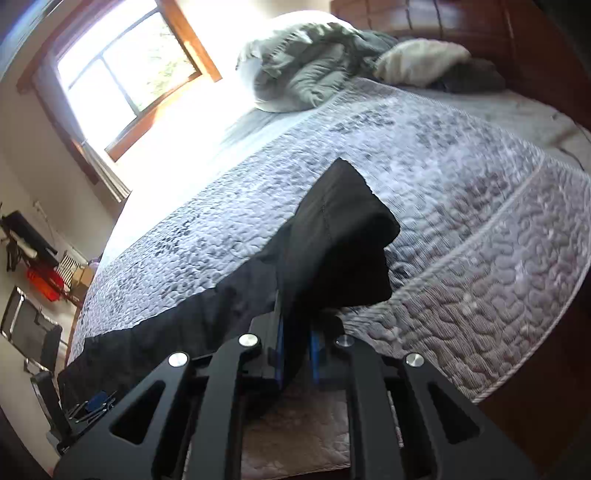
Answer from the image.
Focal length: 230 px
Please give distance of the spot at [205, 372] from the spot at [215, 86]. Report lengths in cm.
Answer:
213.7 cm
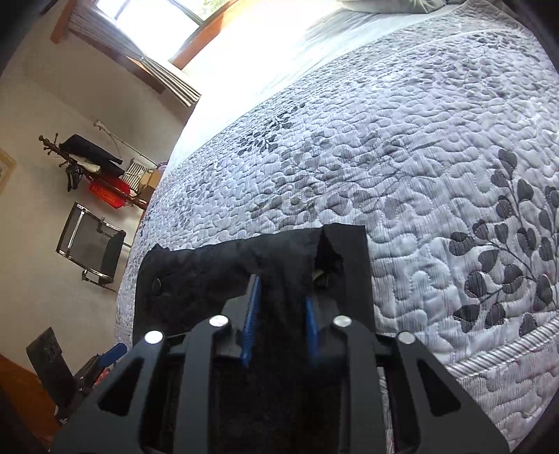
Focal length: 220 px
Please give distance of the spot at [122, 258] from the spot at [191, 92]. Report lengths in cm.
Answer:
181.7 cm
